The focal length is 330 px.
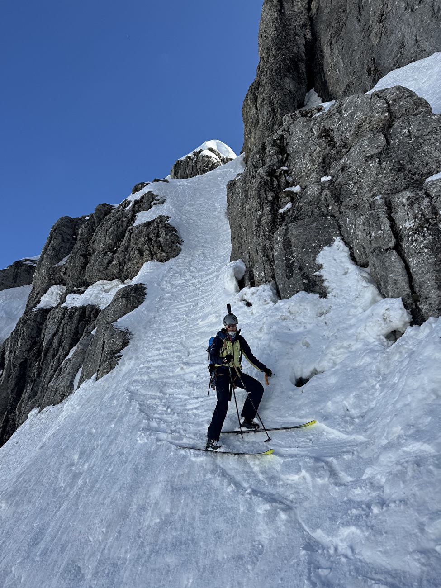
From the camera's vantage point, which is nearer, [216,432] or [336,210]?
[216,432]

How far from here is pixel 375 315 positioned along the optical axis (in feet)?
25.8

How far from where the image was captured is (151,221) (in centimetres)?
2970

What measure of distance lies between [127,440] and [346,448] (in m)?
5.37

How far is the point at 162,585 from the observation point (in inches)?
162

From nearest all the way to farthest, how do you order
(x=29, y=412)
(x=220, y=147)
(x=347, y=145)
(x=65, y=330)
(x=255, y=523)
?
(x=255, y=523) → (x=347, y=145) → (x=29, y=412) → (x=65, y=330) → (x=220, y=147)

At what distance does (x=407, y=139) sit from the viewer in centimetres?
1086

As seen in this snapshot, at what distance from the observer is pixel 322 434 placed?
19.4 ft

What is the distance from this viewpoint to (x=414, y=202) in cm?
874

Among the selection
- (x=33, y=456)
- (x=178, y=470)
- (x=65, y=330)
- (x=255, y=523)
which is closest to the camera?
(x=255, y=523)

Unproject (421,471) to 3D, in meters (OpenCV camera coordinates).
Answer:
(2.36, 2.09, 3.83)

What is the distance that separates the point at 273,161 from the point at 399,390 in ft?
45.9

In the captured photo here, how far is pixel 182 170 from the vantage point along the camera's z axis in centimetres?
7000

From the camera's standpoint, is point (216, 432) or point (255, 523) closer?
point (255, 523)

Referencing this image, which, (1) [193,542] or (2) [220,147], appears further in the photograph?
(2) [220,147]

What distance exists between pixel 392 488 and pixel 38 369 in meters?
27.9

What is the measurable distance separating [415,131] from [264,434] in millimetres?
10790

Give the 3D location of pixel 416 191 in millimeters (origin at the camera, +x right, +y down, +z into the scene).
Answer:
(5371, -2810, 8953)

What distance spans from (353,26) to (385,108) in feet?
66.0

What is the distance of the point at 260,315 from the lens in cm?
1185

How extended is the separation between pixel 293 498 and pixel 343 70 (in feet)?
108

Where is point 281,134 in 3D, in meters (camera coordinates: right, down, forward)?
(3.32, -8.75, 17.86)

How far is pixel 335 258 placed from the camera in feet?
35.7
